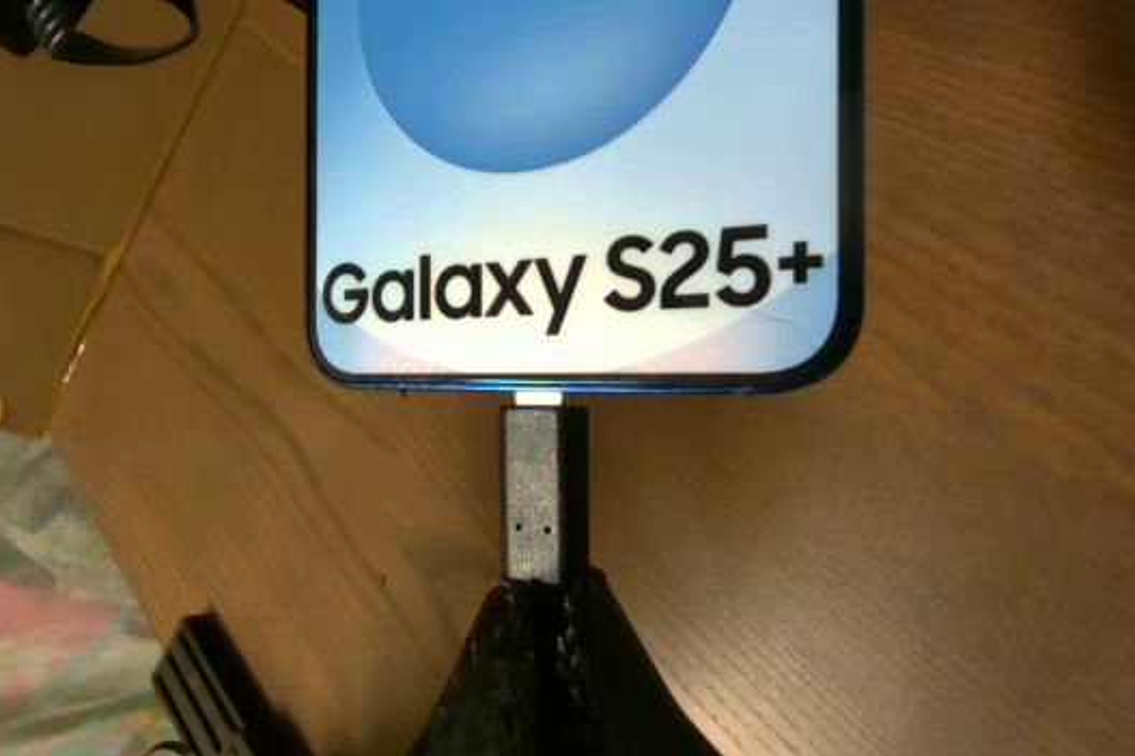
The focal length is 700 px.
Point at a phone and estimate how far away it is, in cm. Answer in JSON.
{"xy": [589, 197], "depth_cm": 8.5}
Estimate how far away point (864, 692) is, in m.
0.28
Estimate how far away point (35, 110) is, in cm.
59.5
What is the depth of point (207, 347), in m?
0.58
